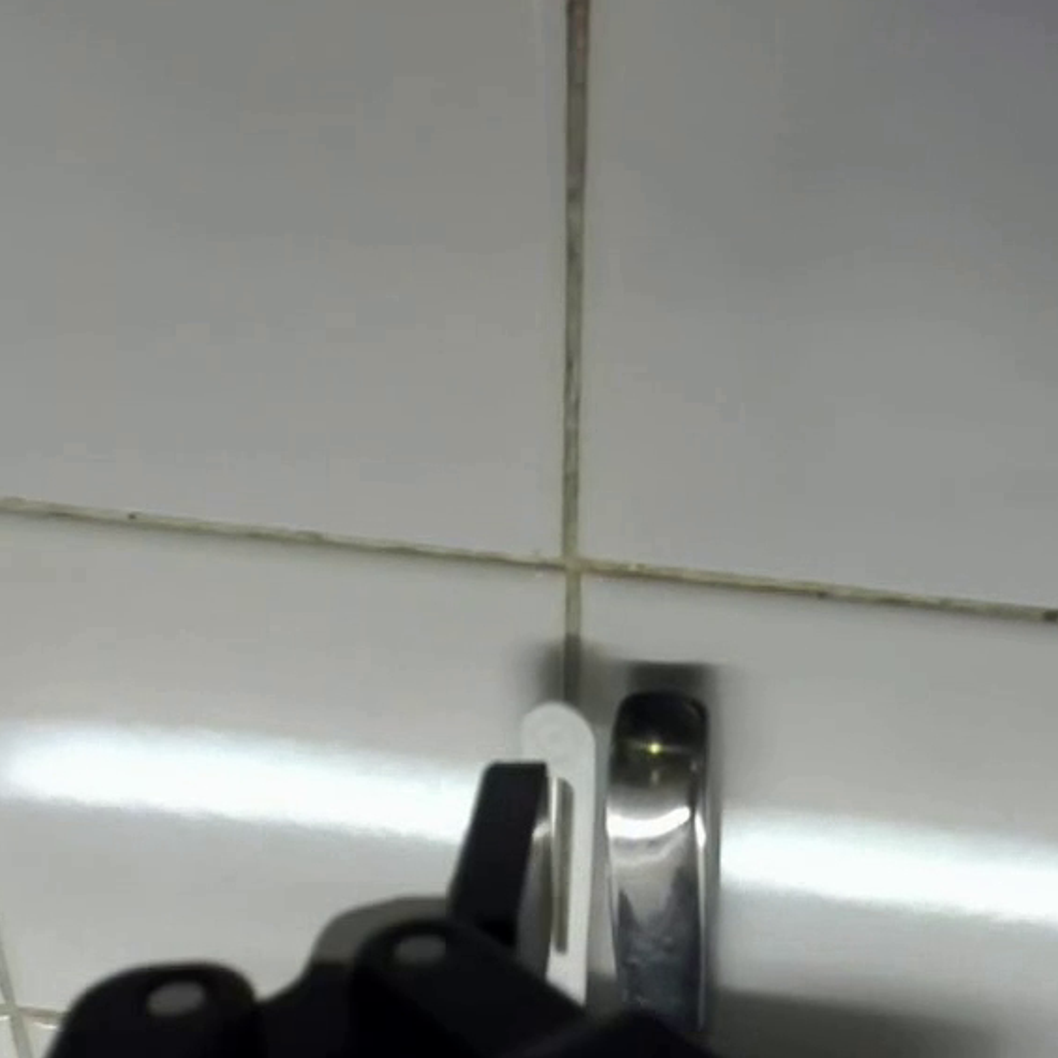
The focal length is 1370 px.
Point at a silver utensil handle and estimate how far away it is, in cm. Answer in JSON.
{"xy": [660, 817], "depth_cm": 22.3}
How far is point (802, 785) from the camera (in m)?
0.22
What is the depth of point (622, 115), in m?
0.17
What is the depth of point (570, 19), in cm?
17.1
